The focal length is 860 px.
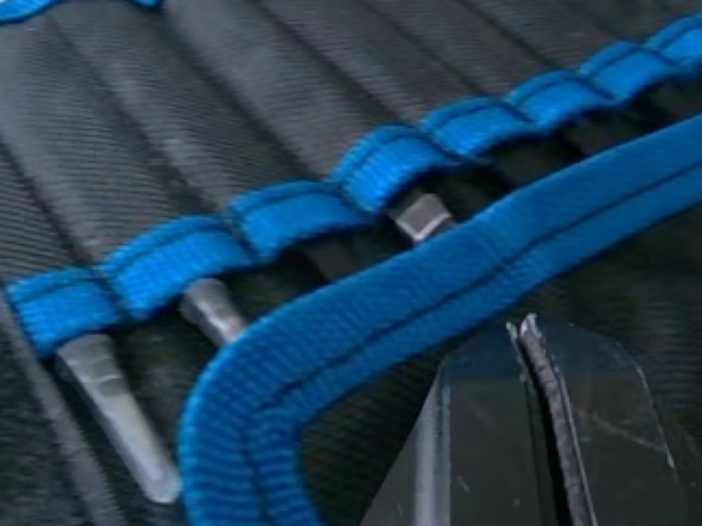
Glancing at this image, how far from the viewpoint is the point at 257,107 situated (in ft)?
0.452

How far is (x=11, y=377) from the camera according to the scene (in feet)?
0.343

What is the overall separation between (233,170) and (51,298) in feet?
0.102

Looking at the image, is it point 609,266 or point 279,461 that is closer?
point 279,461

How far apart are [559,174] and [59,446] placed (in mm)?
73

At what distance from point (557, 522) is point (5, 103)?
0.364 feet

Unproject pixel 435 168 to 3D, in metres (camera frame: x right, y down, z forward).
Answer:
(0.013, -0.014, 0.125)

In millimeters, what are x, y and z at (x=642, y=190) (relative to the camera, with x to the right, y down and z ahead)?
(43, -11, 122)

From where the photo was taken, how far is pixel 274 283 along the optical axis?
0.369ft

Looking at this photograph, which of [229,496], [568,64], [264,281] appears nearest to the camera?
[229,496]

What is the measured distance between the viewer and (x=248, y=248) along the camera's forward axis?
0.115 metres

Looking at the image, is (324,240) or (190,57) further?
(190,57)

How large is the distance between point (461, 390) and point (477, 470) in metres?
0.011

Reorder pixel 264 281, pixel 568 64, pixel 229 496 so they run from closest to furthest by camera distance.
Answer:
pixel 229 496 → pixel 264 281 → pixel 568 64

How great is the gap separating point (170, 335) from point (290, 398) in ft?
0.068

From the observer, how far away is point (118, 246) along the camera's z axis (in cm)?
11.5

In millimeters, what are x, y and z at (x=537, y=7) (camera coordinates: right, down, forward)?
(36, -49, 161)

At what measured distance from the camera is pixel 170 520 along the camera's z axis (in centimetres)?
8.8

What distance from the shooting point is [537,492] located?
6.4cm

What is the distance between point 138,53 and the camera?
148 mm

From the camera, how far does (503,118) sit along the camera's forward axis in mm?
132

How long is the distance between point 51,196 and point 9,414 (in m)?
0.034
